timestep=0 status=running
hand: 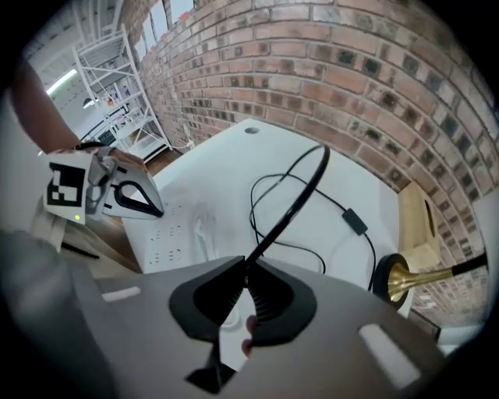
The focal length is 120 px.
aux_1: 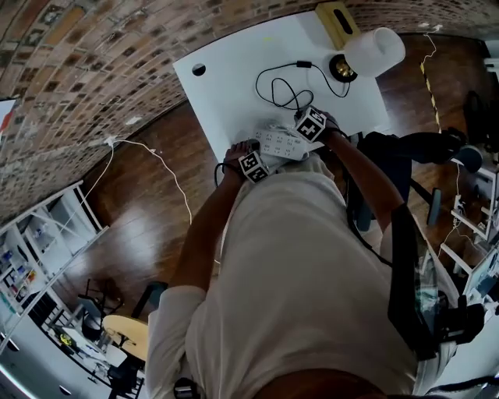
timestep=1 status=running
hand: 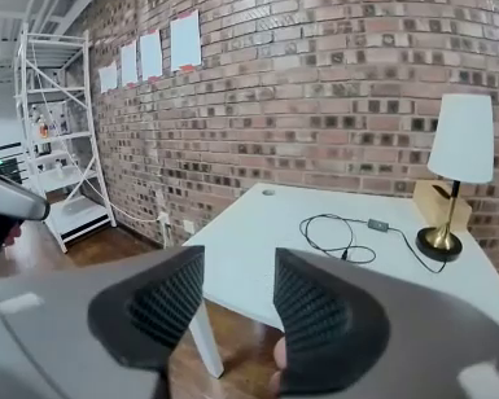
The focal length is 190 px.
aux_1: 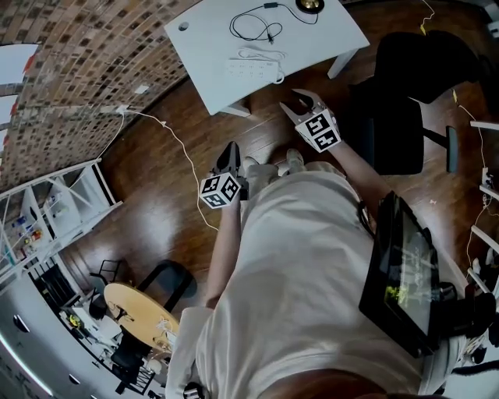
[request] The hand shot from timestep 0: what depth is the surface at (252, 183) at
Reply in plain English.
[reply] Close to 27.2 centimeters.
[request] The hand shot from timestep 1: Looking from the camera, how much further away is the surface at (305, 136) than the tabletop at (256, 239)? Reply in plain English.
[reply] I'd say 19.6 centimeters.
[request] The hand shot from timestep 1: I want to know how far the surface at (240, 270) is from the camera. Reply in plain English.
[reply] Around 45.1 centimeters.
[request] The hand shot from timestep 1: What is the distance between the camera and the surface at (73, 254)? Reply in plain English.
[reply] About 143.6 centimeters.
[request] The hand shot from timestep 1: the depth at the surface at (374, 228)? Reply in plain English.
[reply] Roughly 53.2 centimeters.
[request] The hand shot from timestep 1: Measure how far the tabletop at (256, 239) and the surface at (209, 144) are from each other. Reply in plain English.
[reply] Close to 61.2 centimeters.
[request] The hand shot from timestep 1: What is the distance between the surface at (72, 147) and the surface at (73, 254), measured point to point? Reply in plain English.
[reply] approx 141.3 centimeters
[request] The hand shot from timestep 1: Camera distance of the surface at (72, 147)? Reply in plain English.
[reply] That's 190.0 centimeters.
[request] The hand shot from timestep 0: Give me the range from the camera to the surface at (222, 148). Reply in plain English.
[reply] The camera is 35.5 centimeters from the surface at (222, 148).
